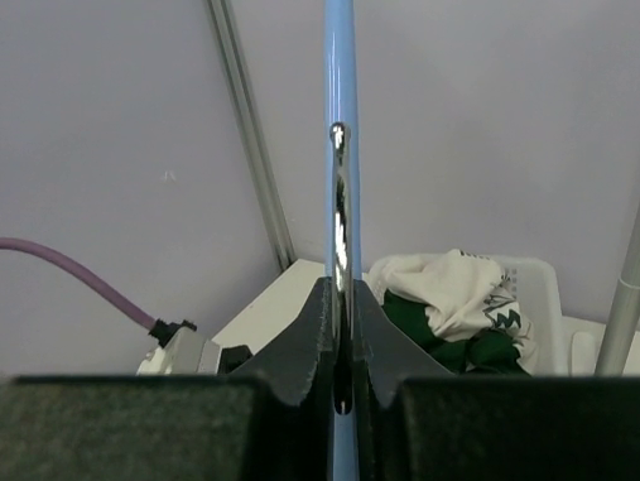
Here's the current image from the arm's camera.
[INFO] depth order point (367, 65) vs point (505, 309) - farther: point (367, 65)
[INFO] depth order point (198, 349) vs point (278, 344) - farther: point (198, 349)
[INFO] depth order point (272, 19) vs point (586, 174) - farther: point (272, 19)
